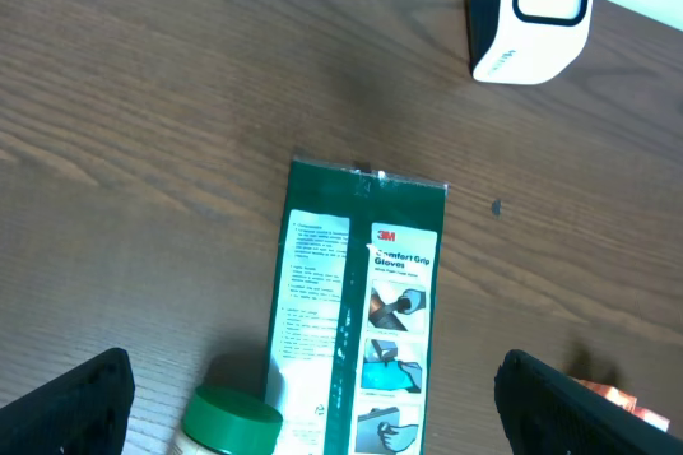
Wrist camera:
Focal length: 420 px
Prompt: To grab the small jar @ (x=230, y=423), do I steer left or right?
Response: left

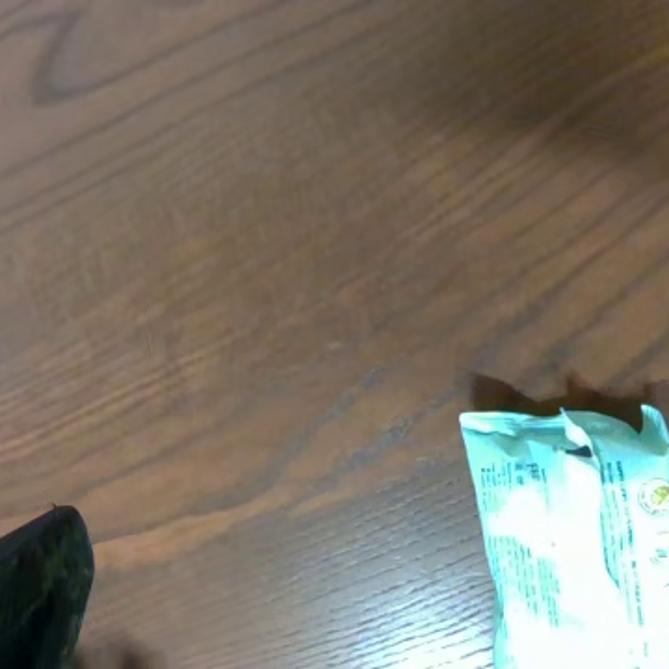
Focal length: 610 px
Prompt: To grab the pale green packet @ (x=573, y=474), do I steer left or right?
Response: right

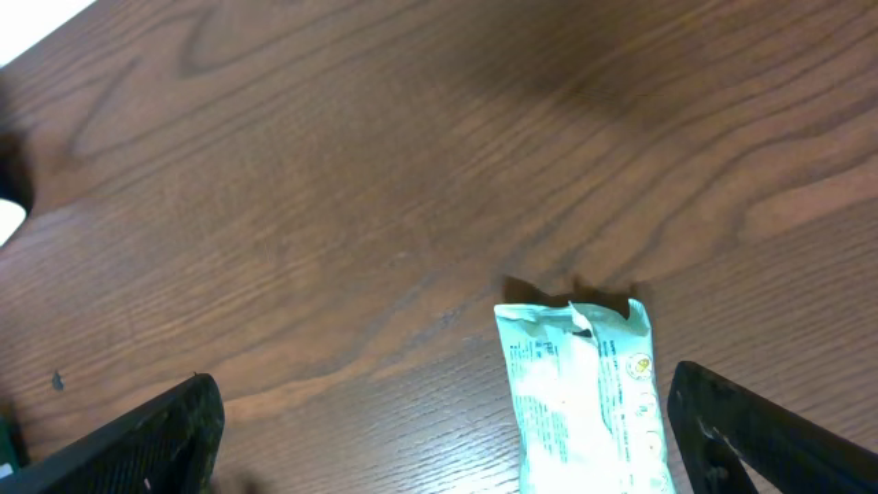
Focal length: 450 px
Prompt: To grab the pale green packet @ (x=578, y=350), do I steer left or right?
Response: right

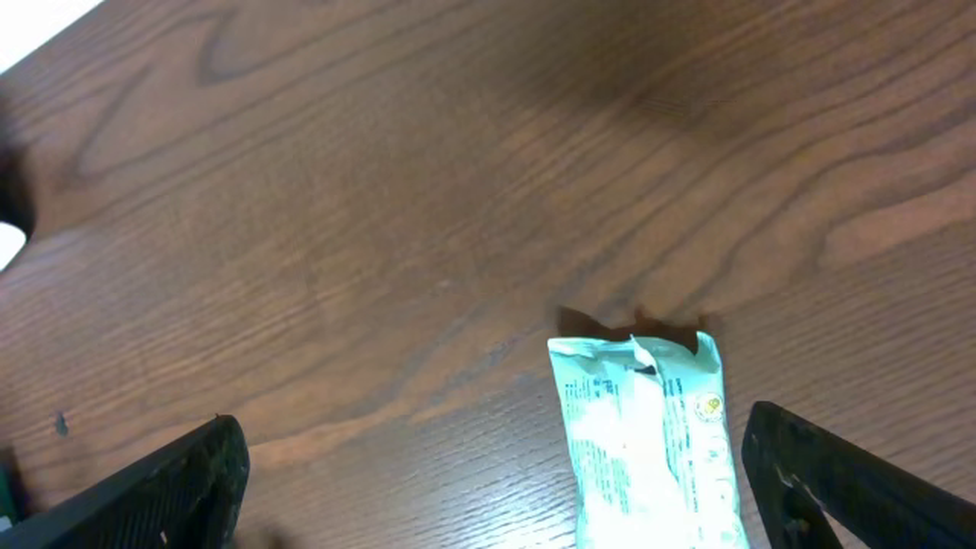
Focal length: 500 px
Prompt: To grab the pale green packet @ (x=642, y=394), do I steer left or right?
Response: right

